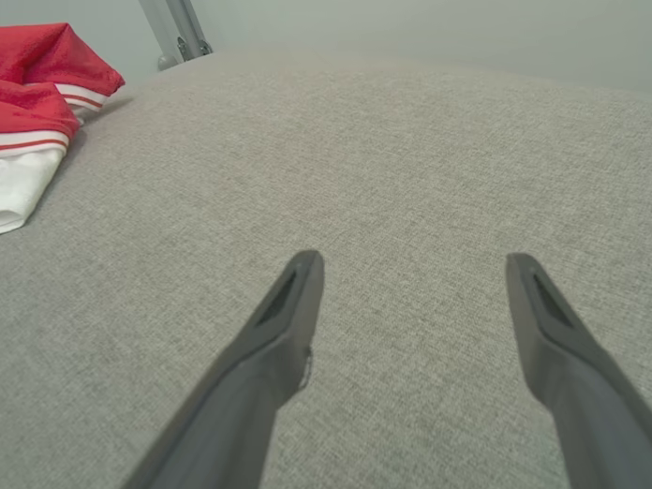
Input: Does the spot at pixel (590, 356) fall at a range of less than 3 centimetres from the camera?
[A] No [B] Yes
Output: A
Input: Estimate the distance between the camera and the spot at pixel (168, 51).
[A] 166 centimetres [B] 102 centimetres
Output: B
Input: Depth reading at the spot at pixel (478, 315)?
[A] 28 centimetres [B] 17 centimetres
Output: B
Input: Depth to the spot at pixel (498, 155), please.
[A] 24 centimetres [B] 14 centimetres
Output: A
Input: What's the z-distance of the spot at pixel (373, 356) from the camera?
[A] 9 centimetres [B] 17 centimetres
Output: B
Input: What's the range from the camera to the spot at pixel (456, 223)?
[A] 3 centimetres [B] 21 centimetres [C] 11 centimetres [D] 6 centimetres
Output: B
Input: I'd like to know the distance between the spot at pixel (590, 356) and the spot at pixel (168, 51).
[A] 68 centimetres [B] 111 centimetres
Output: B
